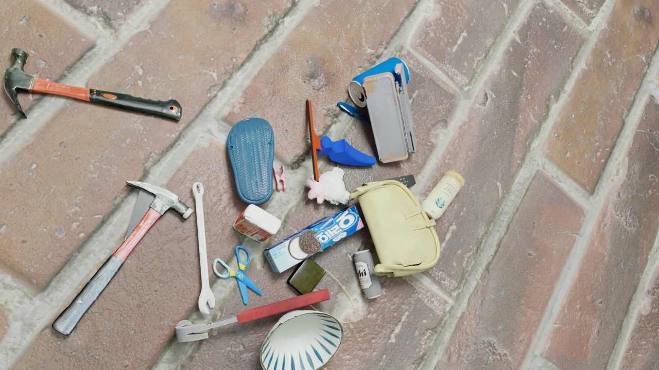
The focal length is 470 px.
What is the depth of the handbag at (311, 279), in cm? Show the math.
Endpoints: (294, 269), (355, 313)
Actual span ≈ 17.0 cm
Apparent span = √((355 - 294)² + (313 - 269)²) = 75 px
Distance from the camera = focal length × actual span / apparent span = 470 × 17.0 / 75 = 106.5 cm
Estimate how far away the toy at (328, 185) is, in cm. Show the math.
Endpoints: (307, 193), (350, 193)
Actual span ≈ 9.8 cm
Apparent span = 350 - 307 = 43 px
Distance from the camera = focal length × actual span / apparent span = 470 × 9.8 / 43 = 107.1 cm
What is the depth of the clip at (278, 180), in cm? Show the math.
Endpoints: (281, 165), (284, 191)
Actual span ≈ 5.9 cm
Apparent span = √((284 - 281)² + (191 - 165)²) = 26 px
Distance from the camera = focal length × actual span / apparent span = 470 × 5.9 / 26 = 106.7 cm
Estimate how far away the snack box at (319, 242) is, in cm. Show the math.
Endpoints: (268, 263), (359, 215)
Actual span ≈ 22.9 cm
Apparent span = √((359 - 268)² + (263 - 215)²) = 103 px
Distance from the camera = focal length × actual span / apparent span = 470 × 22.9 / 103 = 104.5 cm
